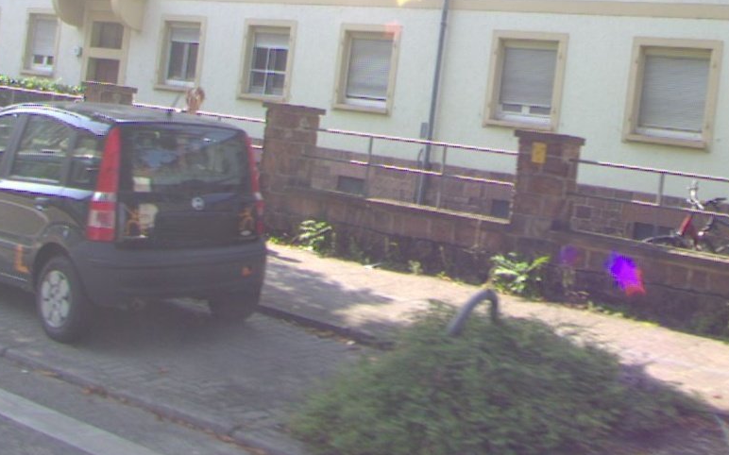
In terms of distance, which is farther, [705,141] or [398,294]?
[705,141]

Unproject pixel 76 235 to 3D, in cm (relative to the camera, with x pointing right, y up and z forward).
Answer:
(-184, -4, 634)

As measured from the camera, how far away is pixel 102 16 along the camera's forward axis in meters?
23.5

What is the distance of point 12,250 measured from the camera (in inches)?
266

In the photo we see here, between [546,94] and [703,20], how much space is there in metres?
3.05

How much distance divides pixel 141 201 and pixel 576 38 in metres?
10.9

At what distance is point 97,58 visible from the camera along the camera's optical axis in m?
23.5

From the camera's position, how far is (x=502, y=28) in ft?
54.1

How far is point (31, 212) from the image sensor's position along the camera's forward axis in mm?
6349

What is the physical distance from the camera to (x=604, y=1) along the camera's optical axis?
15298 millimetres

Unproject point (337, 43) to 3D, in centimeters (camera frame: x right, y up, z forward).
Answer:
(-51, 359, 1888)

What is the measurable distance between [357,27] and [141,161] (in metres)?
11.7

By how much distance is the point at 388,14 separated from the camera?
18090 mm

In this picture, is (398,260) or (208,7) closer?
(398,260)

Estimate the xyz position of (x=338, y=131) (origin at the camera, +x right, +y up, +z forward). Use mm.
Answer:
(-495, 1867, 18894)

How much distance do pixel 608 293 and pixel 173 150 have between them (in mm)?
4498

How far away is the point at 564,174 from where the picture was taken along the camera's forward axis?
9.48 meters

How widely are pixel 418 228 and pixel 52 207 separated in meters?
4.73

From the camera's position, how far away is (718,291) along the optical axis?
831 centimetres

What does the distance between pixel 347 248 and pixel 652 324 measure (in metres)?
3.75

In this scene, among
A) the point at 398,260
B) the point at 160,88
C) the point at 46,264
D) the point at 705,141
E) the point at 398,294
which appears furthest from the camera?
the point at 160,88

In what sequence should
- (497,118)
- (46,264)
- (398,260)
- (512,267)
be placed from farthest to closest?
(497,118) → (398,260) → (512,267) → (46,264)
